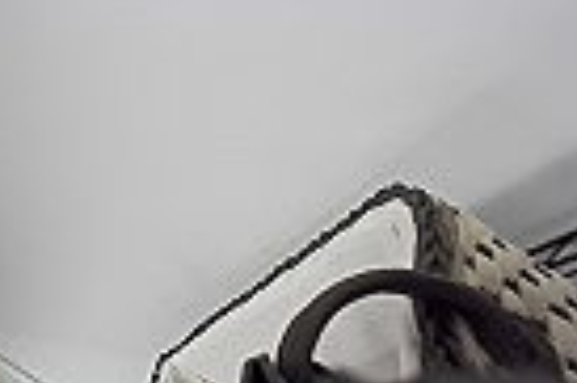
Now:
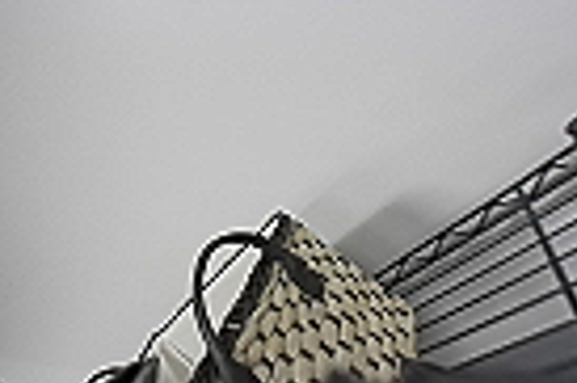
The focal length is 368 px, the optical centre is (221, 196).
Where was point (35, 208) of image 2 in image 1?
[19, 172]
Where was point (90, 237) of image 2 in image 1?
[92, 207]
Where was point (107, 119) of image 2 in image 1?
[105, 45]
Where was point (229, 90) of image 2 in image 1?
out of view
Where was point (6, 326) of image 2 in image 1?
[2, 303]
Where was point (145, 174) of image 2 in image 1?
[162, 123]
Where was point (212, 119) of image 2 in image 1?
[266, 36]
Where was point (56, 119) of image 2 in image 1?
[34, 50]
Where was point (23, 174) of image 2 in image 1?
out of view
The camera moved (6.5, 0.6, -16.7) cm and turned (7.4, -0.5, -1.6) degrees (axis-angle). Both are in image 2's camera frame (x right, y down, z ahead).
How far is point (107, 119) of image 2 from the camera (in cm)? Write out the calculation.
In image 1: (105, 45)
Lens distortion: small
Corrected for the turn = (105, 45) rotated by (-7.4, 0.5, 1.6) degrees = (117, 95)
Parallax in y = 95 - 119 = -24 px
Pixels from centre = 95 - 196 = -101 px
Depth = (focal length * move down - pixels from centre * move ahead) / parallax = (368 * 0.6 - (-101) * (-16.7)) / (-24) = (220.8 - 1686.7) / (-24) = -1465.9 / (-24) = 61.1 cm
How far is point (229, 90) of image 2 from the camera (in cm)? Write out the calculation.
In image 1: out of view, so can't triangulate
Depth ~ 51.6 cm
